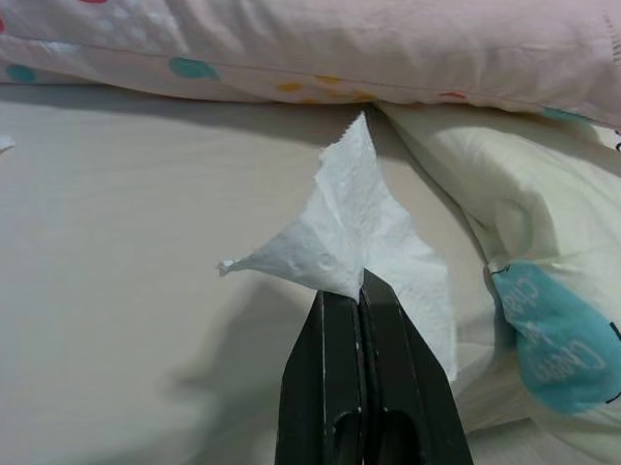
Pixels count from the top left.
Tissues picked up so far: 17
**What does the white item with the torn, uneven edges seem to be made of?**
It seems to be made of thin, soft paper, like a tissue.

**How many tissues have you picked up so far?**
17 tissues

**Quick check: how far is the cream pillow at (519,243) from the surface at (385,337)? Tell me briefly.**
Roughly 20.9cm.

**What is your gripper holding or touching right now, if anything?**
I'm holding a piece of white tissue between my fingertips.

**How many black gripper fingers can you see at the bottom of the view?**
Two

